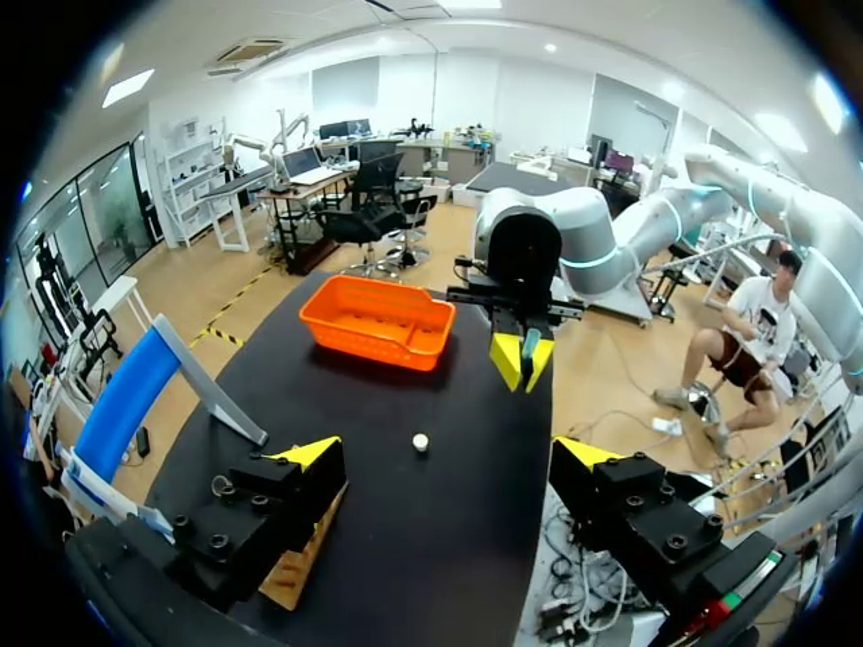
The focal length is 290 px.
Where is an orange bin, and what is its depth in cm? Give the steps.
Location: (372, 320)
Edge pixels: (308, 302), (447, 336)
Span in pixels = √((447 - 308)² + (336 - 302)²) = 143 px
True span ≈ 30.8 cm
Depth = focal length · true span / span in pixels = 290 · 30.8 / 143 = 62.5 cm
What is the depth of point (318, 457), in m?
0.08
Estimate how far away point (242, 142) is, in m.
1.57
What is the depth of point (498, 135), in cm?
383.8
